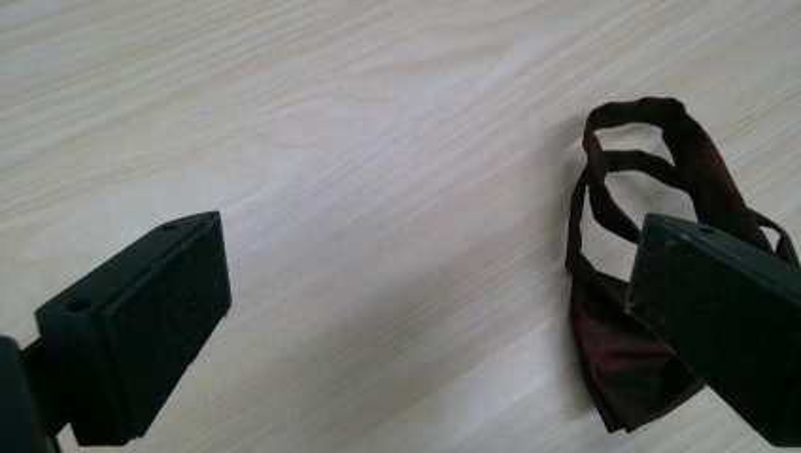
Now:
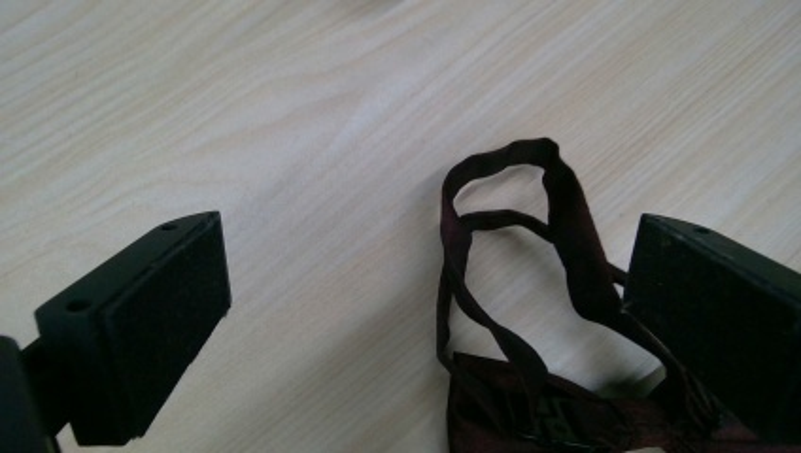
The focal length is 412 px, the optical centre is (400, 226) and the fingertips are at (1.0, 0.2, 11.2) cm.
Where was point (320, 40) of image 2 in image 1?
[472, 0]
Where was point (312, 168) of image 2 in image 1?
[460, 102]
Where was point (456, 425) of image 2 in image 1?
[581, 321]
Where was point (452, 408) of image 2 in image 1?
[576, 309]
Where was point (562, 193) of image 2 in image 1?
[684, 144]
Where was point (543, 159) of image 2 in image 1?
[664, 118]
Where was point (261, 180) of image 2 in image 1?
[416, 105]
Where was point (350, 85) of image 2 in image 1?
[496, 40]
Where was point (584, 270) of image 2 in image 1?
[713, 198]
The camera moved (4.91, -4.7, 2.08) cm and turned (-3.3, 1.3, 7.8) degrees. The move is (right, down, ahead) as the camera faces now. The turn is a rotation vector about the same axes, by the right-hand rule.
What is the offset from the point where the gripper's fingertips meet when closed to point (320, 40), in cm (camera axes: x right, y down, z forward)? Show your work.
In image 1: (472, 0)
Lens distortion: small
Without the rotation = (472, 0) rotated by (3.3, -1.3, -7.8) degrees = (431, -39)
Parallax in x = 431 − 320 = 111 px
Pixels from centre = 431 − 400 = 31 px
Depth = (focal length × move right − pixels from centre × move ahead) ÷ parallax = (412 × 4.91 − 31 × 2.08) ÷ 111 = (2022.92 − 64.48) ÷ 111 = 1958.44 ÷ 111 = 17.6 cm
Right of the camera = (x − centre x) × depth ÷ focal length = (320 − 400) × 17.6 ÷ 412 = -3.4 cm
Down from the camera = (y − centre y) × depth ÷ focal length = (40 − 226) × 17.6 ÷ 412 = -7.9 cm
Offset = (right, down, depth) − fingertips = (-3.4, -7.9, 17.6) − (1.0, 0.2, 11.2) = (-4.4, -8.1, 6.4) cm
Between the fingers? no
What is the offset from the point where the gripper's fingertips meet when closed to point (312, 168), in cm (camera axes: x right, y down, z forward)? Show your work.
In image 1: (460, 102)
Lens distortion: small
Without the rotation = (460, 102) rotated by (3.3, -1.3, -7.8) degrees = (432, 70)
Parallax in x = 432 − 312 = 120 px
Pixels from centre = 432 − 400 = 32 px
Depth = (focal length × move right − pixels from centre × move ahead) ÷ parallax = (412 × 4.91 − 32 × 2.08) ÷ 120 = (2022.92 − 66.56) ÷ 120 = 1956.36 ÷ 120 = 16.3 cm
Right of the camera = (x − centre x) × depth ÷ focal length = (312 − 400) × 16.3 ÷ 412 = -3.5 cm
Down from the camera = (y − centre y) × depth ÷ focal length = (168 − 226) × 16.3 ÷ 412 = -2.3 cm
Offset = (right, down, depth) − fingertips = (-3.5, -2.3, 16.3) − (1.0, 0.2, 11.2) = (-4.5, -2.5, 5.1) cm
Between the fingers? no
